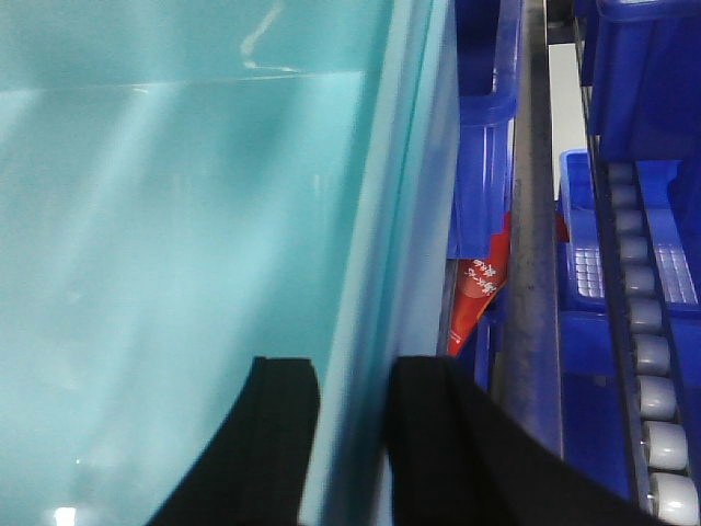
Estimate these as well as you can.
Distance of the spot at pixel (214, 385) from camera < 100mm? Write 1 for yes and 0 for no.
0
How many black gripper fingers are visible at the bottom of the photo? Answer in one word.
Two
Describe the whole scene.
A large pale blue container fills the left side of the view, and dark gripper fingers reach up to its rim from the bottom. On the right are darker blue bins, a grey rail and a line of pale rollers. A red item with white markings sits between the pale container and the rail.
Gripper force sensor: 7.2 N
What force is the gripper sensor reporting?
The gripper force sensor reports 7.2 N.
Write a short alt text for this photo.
A black gripper is at the rim of a pale blue container, with darker blue bins and a row of rollers to the right.
